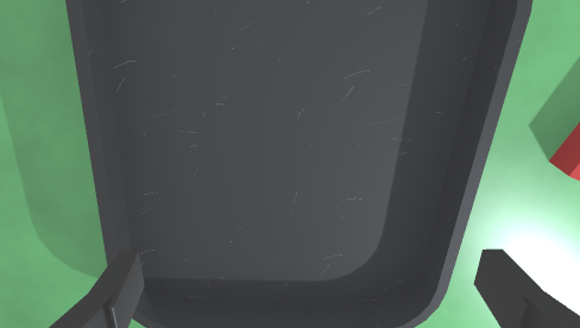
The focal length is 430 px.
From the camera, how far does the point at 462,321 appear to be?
0.35 m

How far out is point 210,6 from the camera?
0.23m

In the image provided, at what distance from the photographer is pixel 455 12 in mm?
241

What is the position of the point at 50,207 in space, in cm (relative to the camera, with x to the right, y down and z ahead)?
(-16.1, 2.9, 28.2)

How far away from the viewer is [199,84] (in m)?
0.25

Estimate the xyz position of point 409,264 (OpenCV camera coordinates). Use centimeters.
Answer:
(8.7, 7.4, 31.8)

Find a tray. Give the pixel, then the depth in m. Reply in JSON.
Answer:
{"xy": [291, 95], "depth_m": 0.256}

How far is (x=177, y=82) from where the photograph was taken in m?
0.25

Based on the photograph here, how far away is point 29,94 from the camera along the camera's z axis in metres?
0.25

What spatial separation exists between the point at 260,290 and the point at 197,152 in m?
0.12

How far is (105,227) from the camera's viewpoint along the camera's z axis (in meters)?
0.26

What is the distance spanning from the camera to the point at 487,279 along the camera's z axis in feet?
0.38
